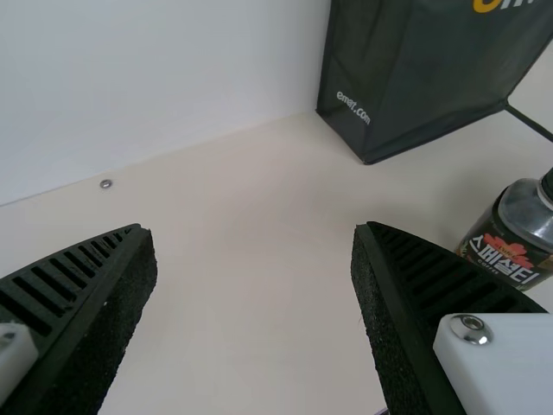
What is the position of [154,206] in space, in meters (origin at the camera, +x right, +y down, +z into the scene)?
(-0.147, 0.005, 0.405)

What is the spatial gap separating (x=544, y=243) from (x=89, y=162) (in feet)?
1.532

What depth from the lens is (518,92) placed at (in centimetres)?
56.8

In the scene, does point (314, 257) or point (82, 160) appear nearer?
point (314, 257)

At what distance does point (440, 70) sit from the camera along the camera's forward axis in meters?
0.381

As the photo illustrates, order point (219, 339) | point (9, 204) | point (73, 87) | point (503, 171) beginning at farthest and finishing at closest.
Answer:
point (503, 171), point (9, 204), point (73, 87), point (219, 339)

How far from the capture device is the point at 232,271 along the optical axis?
357 mm

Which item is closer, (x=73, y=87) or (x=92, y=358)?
(x=92, y=358)

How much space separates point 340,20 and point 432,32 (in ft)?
0.365

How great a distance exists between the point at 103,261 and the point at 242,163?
1.184 feet

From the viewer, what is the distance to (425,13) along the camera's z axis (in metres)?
0.312

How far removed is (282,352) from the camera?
31.0 cm

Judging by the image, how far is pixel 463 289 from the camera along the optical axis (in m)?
0.083

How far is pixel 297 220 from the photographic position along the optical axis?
400 mm

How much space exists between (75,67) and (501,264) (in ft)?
1.423

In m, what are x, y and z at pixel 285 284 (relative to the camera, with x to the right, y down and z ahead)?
(0.009, 0.085, 0.351)

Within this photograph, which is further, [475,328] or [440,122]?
[440,122]

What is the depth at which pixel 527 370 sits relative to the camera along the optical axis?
0.191 feet

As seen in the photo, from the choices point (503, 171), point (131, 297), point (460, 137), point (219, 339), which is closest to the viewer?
point (131, 297)

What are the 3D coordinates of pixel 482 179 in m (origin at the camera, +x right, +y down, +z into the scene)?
(0.275, -0.031, 0.446)

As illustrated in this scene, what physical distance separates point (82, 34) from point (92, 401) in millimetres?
341

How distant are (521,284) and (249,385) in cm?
25.1

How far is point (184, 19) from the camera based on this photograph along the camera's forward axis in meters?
0.344
